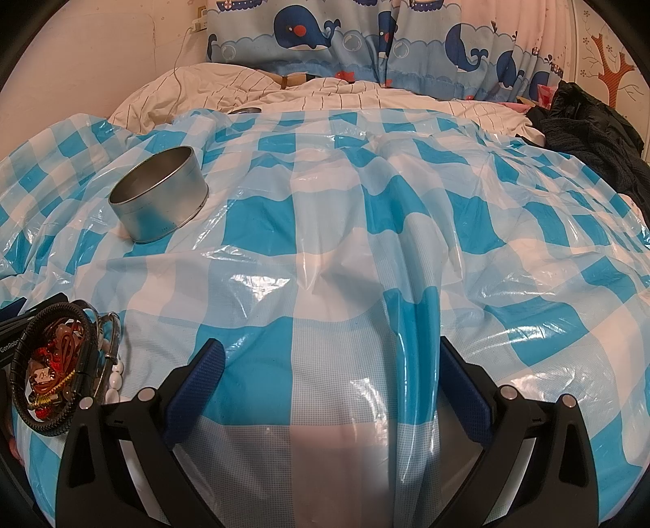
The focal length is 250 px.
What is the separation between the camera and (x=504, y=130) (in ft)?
1.77

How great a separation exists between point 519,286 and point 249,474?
0.611 feet

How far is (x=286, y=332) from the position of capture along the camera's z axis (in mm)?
120

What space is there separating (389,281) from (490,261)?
0.320 ft

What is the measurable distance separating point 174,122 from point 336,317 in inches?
22.89

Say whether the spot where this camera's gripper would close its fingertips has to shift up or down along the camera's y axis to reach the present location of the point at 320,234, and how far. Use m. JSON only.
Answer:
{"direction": "up", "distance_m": 0.062}

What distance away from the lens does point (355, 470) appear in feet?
0.23

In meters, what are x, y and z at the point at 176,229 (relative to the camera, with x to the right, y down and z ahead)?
(-0.135, -0.039, 0.195)

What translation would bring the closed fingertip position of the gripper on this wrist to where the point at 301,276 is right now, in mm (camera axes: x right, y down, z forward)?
(-16, -34, 21)

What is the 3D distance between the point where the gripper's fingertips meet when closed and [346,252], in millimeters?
53

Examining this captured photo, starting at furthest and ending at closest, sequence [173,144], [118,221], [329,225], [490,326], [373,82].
[373,82] > [173,144] > [118,221] > [329,225] > [490,326]

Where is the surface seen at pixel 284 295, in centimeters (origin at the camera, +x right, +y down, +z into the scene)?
(-2.3, 1.3, 14.0)

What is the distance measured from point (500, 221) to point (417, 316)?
156 millimetres

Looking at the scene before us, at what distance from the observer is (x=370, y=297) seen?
123 millimetres

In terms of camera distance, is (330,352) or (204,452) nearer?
(204,452)

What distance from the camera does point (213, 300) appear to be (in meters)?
0.14

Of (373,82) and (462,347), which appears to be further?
(373,82)

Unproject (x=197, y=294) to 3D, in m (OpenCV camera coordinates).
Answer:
(-0.078, 0.013, 0.138)

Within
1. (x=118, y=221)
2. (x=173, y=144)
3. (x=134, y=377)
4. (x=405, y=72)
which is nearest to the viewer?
(x=134, y=377)

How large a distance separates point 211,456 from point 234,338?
0.203ft

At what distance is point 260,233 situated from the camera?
0.17m

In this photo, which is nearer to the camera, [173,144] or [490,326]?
[490,326]

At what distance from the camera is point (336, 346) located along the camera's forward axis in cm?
11.2

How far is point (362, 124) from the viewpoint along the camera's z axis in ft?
1.29

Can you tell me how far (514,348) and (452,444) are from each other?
0.199ft

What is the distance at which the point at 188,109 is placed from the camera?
61.0cm

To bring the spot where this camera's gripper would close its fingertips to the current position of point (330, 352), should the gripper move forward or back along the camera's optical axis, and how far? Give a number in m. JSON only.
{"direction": "back", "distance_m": 0.020}
